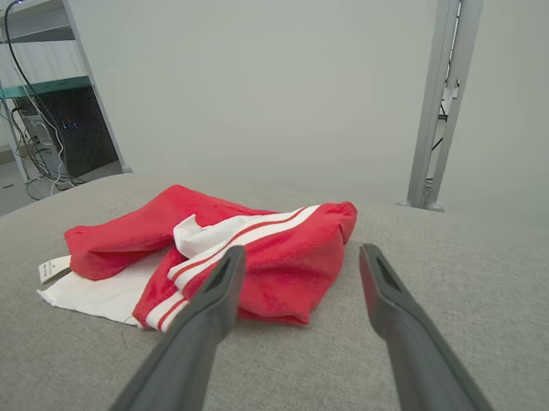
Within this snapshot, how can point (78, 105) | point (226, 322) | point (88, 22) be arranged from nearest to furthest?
point (226, 322)
point (88, 22)
point (78, 105)

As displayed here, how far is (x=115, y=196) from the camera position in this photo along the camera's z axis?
479 millimetres

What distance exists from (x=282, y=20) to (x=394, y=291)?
677 mm

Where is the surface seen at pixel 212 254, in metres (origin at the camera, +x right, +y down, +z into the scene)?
(-0.045, 0.036, 0.205)

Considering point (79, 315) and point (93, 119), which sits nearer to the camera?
point (79, 315)

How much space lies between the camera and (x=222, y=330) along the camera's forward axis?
0.263 feet

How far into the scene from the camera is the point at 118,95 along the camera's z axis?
933 millimetres

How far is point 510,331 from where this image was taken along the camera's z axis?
0.180 m

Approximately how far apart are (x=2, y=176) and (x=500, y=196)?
2.659 metres

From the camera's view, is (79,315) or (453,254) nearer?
(79,315)

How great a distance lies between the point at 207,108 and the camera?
31.41 inches

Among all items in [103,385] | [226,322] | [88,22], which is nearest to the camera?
[226,322]

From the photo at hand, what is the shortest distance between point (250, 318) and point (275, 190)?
27.0 centimetres

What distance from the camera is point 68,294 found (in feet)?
0.862

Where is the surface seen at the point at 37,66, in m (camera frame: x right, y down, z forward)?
(-1.694, -0.995, 2.154)

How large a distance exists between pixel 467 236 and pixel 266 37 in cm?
57.9

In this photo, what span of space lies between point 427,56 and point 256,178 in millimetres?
496

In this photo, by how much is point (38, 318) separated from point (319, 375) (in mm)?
243

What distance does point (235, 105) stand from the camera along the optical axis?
2.471 ft

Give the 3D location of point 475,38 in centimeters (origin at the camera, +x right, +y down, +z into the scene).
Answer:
(35.2, -29.5, 47.9)

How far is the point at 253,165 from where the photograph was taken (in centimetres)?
81.0

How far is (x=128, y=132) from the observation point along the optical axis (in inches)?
38.96
